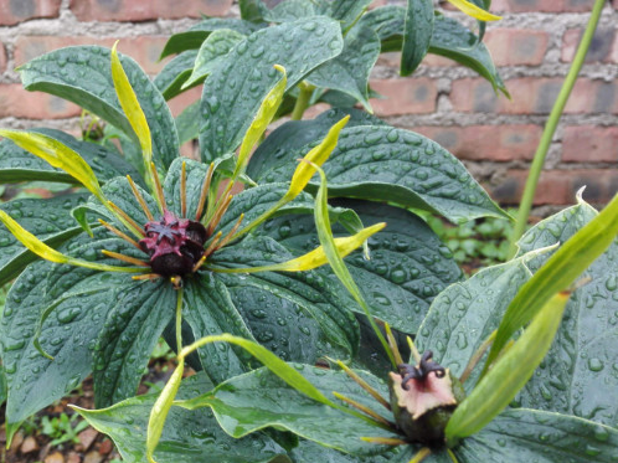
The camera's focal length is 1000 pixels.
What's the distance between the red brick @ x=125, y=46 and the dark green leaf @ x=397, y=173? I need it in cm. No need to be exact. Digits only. 81
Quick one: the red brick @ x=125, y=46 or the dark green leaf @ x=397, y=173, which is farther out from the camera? red brick
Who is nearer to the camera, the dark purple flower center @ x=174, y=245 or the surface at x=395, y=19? dark purple flower center @ x=174, y=245
